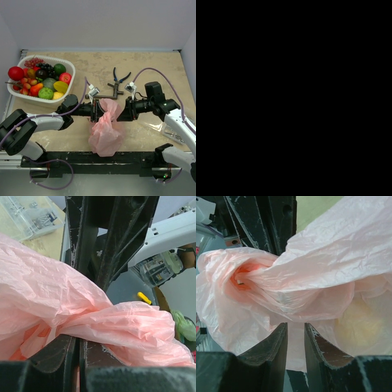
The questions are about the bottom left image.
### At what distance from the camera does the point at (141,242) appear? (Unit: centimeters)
Close to 18.1 cm.

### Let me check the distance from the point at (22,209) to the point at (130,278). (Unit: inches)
It's about 19.7 in.

